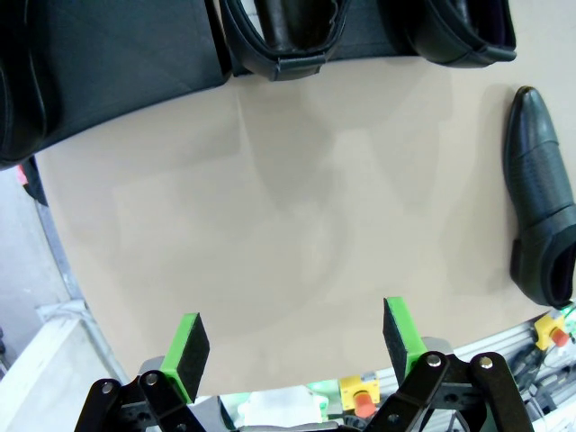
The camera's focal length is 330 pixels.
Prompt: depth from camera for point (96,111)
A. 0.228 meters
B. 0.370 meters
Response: A.

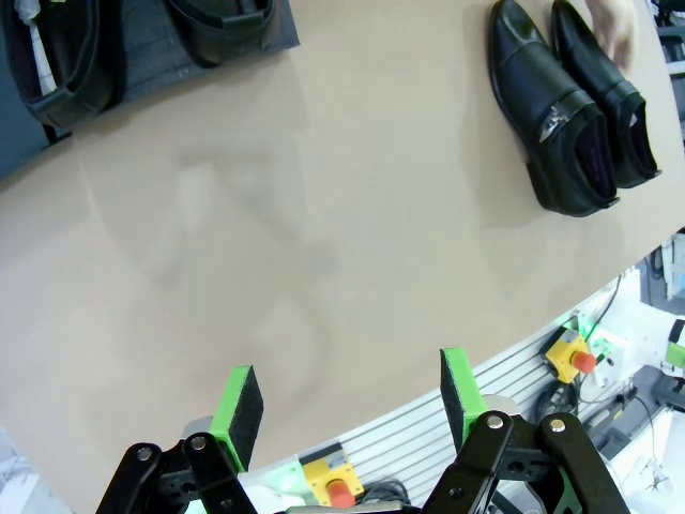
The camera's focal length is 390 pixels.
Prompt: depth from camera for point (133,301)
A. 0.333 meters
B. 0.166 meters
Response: A.

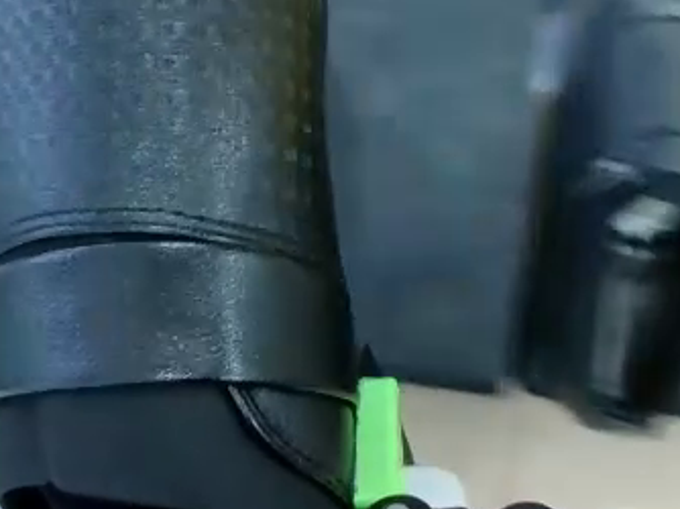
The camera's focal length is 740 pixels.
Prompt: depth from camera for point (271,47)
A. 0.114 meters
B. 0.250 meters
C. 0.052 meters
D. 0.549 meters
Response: A.

